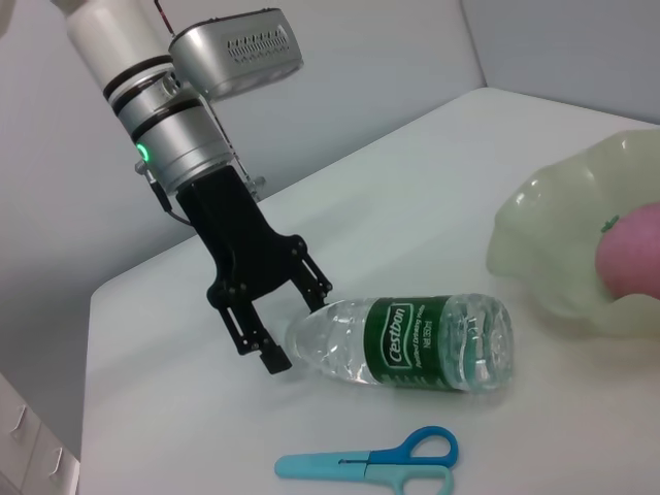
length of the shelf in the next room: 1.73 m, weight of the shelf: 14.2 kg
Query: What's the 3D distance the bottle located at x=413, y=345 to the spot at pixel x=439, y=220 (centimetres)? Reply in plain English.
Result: The estimated distance from the spot at pixel x=439, y=220 to the bottle located at x=413, y=345 is 24.7 cm.
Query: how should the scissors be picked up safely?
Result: keep the blades closed, grip gently
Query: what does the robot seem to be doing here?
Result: it looks like it's picking up or putting down an item on the white table.
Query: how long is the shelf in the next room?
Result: 1.73 m
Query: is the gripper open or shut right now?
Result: the gripper's fingers are open, spread apart around the bottle's top end.
